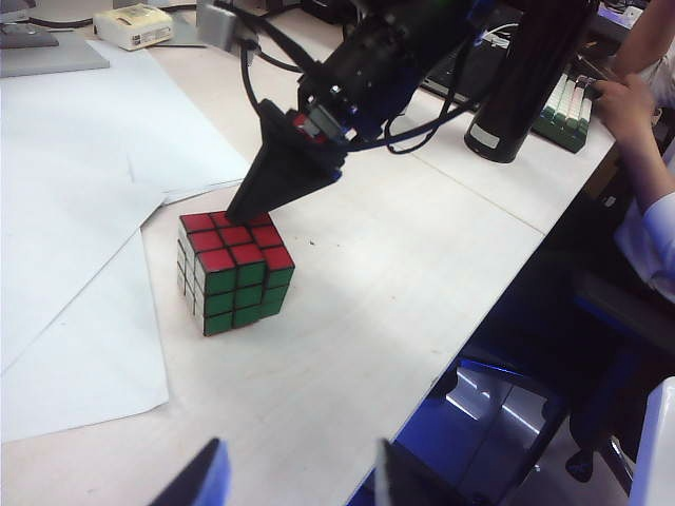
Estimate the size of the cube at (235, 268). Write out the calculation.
True size: about 7.3 cm
Edges: (229, 219), (242, 326)
Size in the image = sqrt((242 - 229)^2 + (326 - 219)^2) = 108 px
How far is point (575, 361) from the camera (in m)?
0.83
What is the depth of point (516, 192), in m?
0.58
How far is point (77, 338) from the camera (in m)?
0.29
